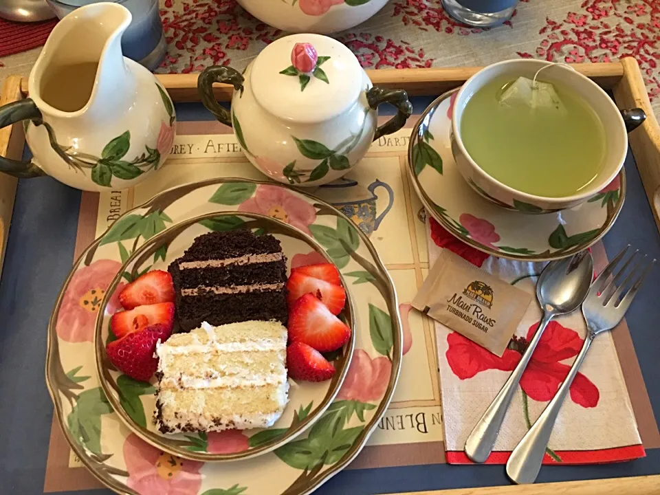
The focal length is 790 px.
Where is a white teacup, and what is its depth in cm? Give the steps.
Position in the image: (587, 93)
Opposite edges: (452, 146), (642, 122)
Size in the image = √((642 - 452)² + (146 - 122)²) = 192 px
Actual size ≈ 12.1 cm
Depth = focal length · actual size / size in the image = 790 · 12.1 / 192 = 49.8 cm
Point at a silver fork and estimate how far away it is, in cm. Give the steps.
Position in the image: (597, 323)
Opposite edges: (515, 482), (636, 251)
Size in the image = √((636 - 515)² + (482 - 251)²) = 261 px
Actual size ≈ 16.9 cm
Depth = focal length · actual size / size in the image = 790 · 16.9 / 261 = 51.2 cm
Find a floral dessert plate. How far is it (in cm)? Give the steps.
Position in the image: (144, 395)
Opposite edges: (203, 216), (226, 459)
Size in the image = √((226 - 203)² + (459 - 216)²) = 244 px
Actual size ≈ 14.9 cm
Depth = focal length · actual size / size in the image = 790 · 14.9 / 244 = 48.2 cm
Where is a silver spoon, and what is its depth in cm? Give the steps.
Position in the image: (553, 302)
Opposite edges: (473, 459), (584, 251)
Size in the image = √((584 - 473)² + (459 - 251)²) = 236 px
Actual size ≈ 15.3 cm
Depth = focal length · actual size / size in the image = 790 · 15.3 / 236 = 51.2 cm
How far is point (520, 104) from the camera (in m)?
0.516
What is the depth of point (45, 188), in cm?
55.0
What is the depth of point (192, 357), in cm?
48.0
